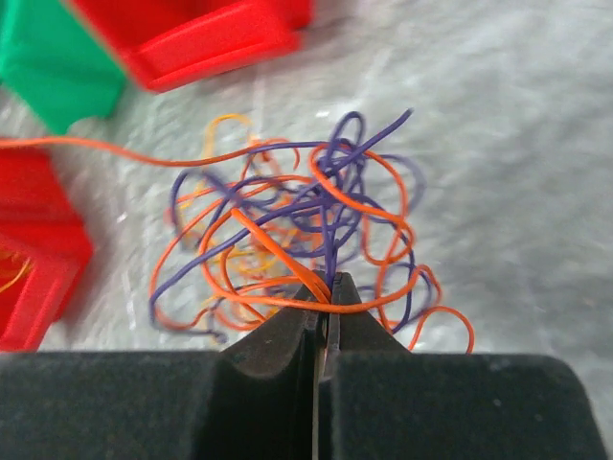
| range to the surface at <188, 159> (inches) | 11.5 |
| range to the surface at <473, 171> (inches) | 6.8 |
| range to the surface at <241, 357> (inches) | 3.0 |
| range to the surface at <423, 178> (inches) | 7.4 |
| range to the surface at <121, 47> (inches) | 9.7 |
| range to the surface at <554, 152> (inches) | 6.0 |
